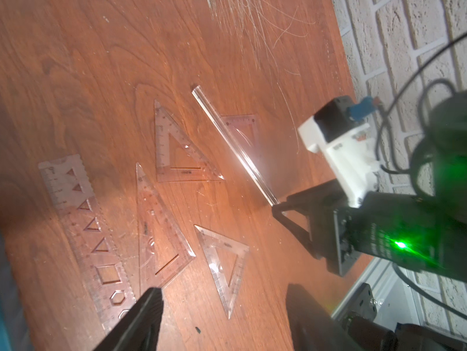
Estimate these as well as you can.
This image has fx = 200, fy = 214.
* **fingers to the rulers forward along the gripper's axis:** 102 millimeters.
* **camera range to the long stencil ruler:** 179 millimeters.
